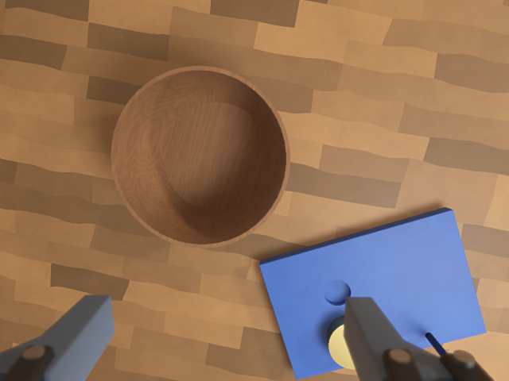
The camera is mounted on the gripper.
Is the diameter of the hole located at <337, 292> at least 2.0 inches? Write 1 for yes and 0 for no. 0
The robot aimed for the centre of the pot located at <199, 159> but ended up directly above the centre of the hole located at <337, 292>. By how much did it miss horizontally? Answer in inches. about 7.6 inches
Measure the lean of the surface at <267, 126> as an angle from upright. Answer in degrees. about 21 deg
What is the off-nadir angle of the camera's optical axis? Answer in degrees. about 8 deg
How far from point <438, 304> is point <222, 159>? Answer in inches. about 10.8 inches
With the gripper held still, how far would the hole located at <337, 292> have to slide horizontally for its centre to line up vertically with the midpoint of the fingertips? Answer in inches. about 4.9 inches
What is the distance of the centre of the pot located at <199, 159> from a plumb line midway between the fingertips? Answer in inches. about 2.8 inches
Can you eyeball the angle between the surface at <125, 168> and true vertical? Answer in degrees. about 2 deg
